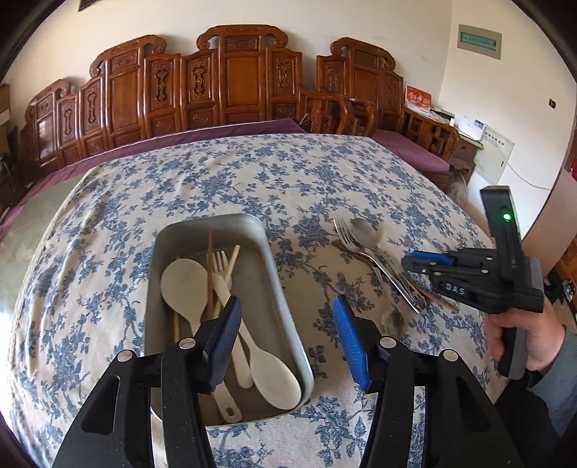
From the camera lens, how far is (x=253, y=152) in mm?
517

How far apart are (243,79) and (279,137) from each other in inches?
29.20

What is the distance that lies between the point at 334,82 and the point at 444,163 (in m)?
0.833

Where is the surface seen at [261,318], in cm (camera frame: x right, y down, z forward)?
(-2.7, 7.5, 21.9)

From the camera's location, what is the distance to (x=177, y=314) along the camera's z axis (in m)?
0.205

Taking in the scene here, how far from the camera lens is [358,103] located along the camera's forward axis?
787mm

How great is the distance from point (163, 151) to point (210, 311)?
0.542 meters

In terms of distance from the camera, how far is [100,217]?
1.024ft

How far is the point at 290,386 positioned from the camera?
153 millimetres

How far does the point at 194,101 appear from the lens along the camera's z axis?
3.153 ft

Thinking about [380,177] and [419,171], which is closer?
[380,177]

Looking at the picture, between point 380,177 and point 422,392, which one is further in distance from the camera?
point 380,177

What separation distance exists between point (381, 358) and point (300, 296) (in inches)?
6.85

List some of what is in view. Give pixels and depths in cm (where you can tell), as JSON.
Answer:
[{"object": "cream tablecloth", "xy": [224, 179], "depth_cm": 41.2}, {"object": "red card", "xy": [418, 97], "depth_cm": 122.9}, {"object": "pale wall", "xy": [414, 21]}, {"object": "grey-green panel", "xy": [478, 41]}]

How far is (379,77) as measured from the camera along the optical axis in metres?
1.119

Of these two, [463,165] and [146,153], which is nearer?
[146,153]

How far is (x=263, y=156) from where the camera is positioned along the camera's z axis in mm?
500

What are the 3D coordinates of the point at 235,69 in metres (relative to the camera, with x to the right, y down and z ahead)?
(-0.296, -0.983, 0.928)
